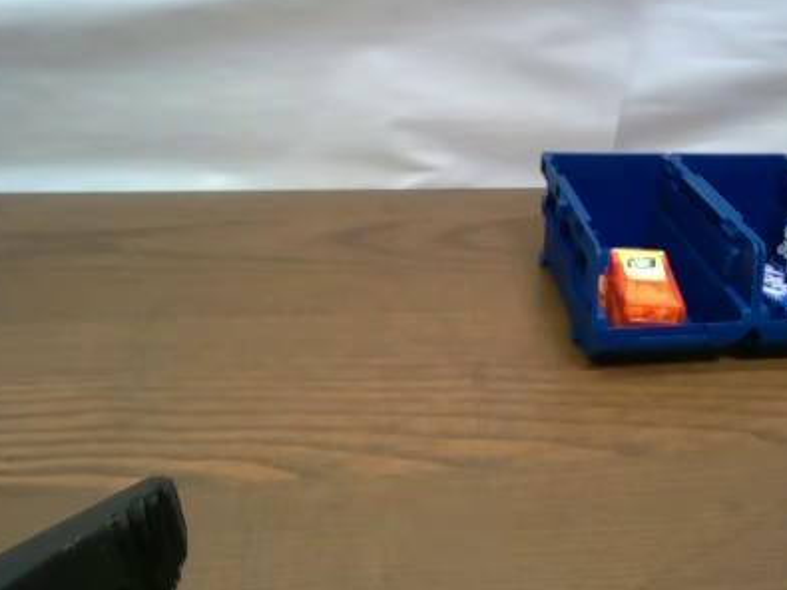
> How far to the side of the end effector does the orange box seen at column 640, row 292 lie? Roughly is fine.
8 cm right
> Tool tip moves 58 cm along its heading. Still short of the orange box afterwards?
no
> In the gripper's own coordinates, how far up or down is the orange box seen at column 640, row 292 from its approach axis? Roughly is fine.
10 cm down
